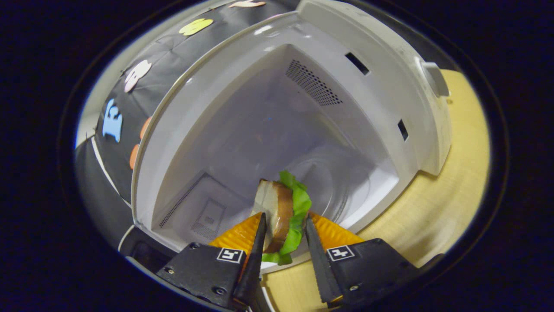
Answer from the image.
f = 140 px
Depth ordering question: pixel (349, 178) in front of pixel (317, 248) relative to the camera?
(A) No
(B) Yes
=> (A) No
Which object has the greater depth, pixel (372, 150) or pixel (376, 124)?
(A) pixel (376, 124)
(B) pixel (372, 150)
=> (B) pixel (372, 150)
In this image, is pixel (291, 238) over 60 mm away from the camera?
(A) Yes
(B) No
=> (A) Yes
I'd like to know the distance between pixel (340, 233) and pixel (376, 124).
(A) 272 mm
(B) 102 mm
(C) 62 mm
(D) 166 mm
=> (B) 102 mm
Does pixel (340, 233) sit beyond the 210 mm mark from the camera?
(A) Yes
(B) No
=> (B) No
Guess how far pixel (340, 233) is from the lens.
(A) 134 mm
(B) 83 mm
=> (B) 83 mm
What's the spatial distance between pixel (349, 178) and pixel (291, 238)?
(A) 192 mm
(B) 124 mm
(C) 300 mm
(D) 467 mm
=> (B) 124 mm
